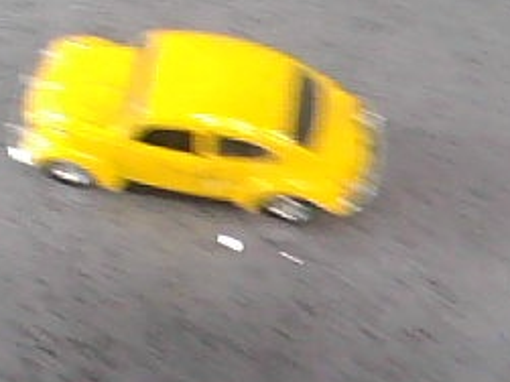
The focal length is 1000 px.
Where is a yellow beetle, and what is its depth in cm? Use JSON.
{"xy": [210, 114], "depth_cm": 28.8}
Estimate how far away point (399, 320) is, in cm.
29.7
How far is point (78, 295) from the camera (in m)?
0.303
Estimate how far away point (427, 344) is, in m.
0.293
